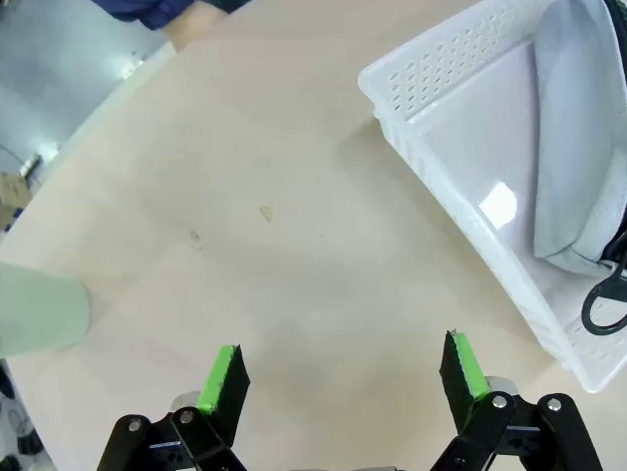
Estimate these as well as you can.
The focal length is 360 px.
Operator: Which sits further from the lens, the cup at (35,309) or the surface at (201,86)?
Options: the surface at (201,86) | the cup at (35,309)
Robot: the surface at (201,86)
Operator: Note to self: check how much farther the surface at (117,323) is from the camera than the basket at (434,65).
Options: 29 cm | 14 cm | 7 cm
Robot: 7 cm
Operator: Give the depth of the surface at (313,362) relative to the camera.
Options: 43 cm | 24 cm
Robot: 24 cm
Operator: Tell me the distance from the camera to the table at (294,175).
Options: 17 cm | 26 cm
Robot: 26 cm
Operator: Give me the depth of the surface at (247,434).
Options: 9 cm | 15 cm | 24 cm
Robot: 24 cm
Operator: So which is further, the surface at (451,424) or the surface at (370,128)?
Options: the surface at (451,424) | the surface at (370,128)
Robot: the surface at (370,128)
Operator: Quick check: how far is the table at (294,175) from the cup at (35,309)?
Options: 34 cm | 23 cm
Robot: 23 cm
Operator: 14 cm: is the surface at (568,167) farther than that from the camera?
Options: Yes | No
Robot: Yes
